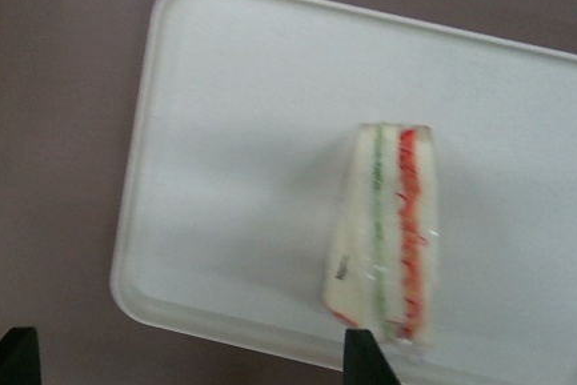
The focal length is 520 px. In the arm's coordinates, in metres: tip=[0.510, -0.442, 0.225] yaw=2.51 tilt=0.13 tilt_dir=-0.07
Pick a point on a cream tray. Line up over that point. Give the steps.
Cream tray: at (244, 176)
Going straight down, the gripper lands at: (248, 170)
Offset right in the image ≈ -0.002 m
Offset up in the image ≈ -0.004 m
Image right, in the arm's axes = (cos(yaw), sin(yaw)) = (cos(2.51), sin(2.51)) = (-0.807, 0.590)
Image up, in the arm's axes = (-sin(yaw), cos(yaw)) = (-0.590, -0.807)
Move = offset right · image right + offset up · image up = -0.002 · (-0.807, 0.590) + (-0.004) · (-0.590, -0.807) = (0.004, 0.002) m
New position = tip + move = (0.510, -0.442) + (0.004, 0.002) = (0.514, -0.440) m
Length of the move = √(0.004² + 0.002²) = 0.004 m
Lined up to begin with (within 0.02 m)? 0.004 < 0.02, so yes
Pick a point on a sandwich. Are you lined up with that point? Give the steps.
Sandwich: at (389, 235)
Going straight down, the gripper lands at: (248, 170)
Offset right in the image ≈ 0.100 m
Offset up in the image ≈ -0.041 m
Image right, in the arm's axes = (cos(yaw), sin(yaw)) = (cos(2.51), sin(2.51)) = (-0.807, 0.590)
Image up, in the arm's axes = (-sin(yaw), cos(yaw)) = (-0.590, -0.807)
Move = offset right · image right + offset up · image up = 0.100 · (-0.807, 0.590) + (-0.041) · (-0.590, -0.807) = (-0.057, 0.092) m
New position = tip + move = (0.510, -0.442) + (-0.057, 0.092) = (0.453, -0.350) m
Length of the move = √((-0.057)² + 0.092²) = 0.108 m
Lined up (within 0.02 m)? 0.108 ≥ 0.02, so no
